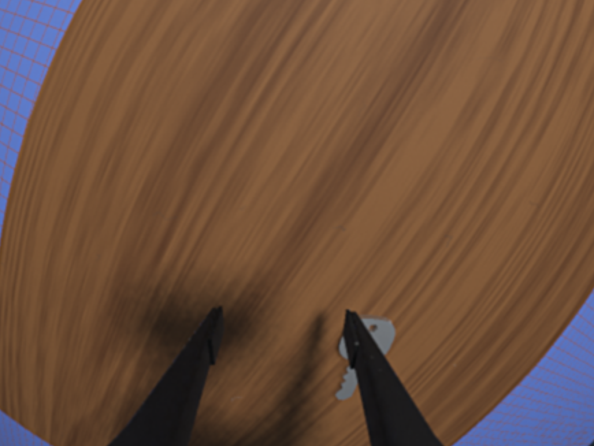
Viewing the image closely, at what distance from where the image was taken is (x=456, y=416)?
16.4 cm

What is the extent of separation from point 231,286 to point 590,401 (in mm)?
317

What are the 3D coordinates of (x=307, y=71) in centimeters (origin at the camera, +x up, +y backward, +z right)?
(5.1, -10.6, 0.4)

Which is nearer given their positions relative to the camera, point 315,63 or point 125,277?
point 315,63

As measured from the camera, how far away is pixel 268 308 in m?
0.133

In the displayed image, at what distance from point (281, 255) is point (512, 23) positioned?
135 millimetres

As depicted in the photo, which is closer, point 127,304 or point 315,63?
point 315,63

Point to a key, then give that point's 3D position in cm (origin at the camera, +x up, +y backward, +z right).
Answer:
(382,337), at (-4.9, -13.6, 3.7)

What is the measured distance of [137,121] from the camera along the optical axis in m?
0.108

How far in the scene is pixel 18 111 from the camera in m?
0.103

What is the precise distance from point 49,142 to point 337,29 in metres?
0.120

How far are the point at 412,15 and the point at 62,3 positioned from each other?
13.7 centimetres

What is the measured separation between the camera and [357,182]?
0.389 ft

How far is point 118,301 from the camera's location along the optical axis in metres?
0.130

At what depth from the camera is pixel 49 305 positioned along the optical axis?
131mm

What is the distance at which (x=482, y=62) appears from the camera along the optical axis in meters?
0.106

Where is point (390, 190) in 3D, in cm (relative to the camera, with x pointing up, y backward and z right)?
(1.2, -12.0, 3.5)
